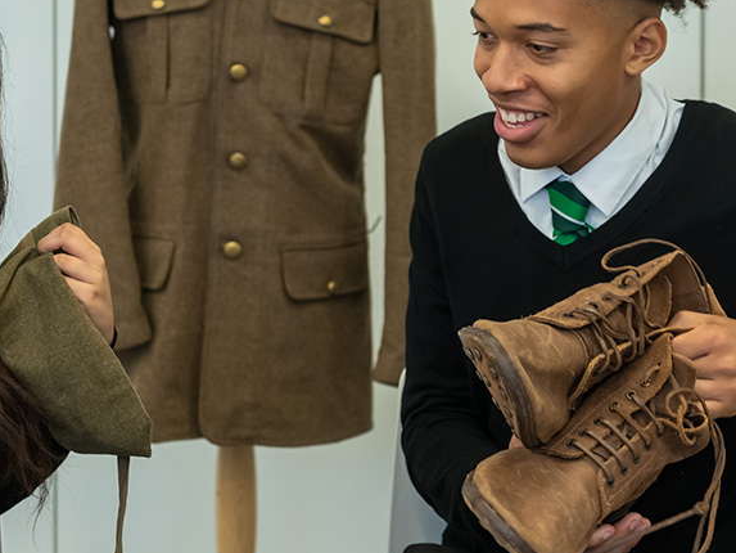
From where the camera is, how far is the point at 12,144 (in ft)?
8.39

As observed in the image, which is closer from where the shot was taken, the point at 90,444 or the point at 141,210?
the point at 90,444

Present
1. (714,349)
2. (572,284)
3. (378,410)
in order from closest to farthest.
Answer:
(714,349)
(572,284)
(378,410)

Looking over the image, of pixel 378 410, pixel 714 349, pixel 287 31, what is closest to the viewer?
pixel 714 349

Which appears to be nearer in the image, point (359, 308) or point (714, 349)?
point (714, 349)

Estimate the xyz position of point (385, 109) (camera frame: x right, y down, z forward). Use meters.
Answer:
(0.03, -0.29, 2.20)

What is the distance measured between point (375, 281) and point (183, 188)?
716 mm

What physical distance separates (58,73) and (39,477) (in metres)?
1.41

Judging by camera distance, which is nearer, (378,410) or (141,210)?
(141,210)

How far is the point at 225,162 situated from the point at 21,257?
0.87 meters

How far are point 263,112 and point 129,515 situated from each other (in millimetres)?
1137

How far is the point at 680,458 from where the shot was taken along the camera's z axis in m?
1.25

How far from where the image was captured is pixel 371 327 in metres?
2.41

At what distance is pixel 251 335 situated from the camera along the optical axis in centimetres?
219

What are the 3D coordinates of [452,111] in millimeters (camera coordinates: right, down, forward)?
(180, -352, 2722)

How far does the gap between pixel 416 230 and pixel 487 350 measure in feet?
1.78

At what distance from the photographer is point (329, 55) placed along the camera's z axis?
7.09 feet

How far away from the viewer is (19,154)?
8.53 ft

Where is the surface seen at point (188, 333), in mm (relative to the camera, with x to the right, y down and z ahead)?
(-313, 99, 2205)

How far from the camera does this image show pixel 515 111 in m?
1.42

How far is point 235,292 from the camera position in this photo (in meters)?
2.18

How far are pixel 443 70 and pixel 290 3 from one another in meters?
0.65

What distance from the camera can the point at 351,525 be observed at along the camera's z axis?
2906mm
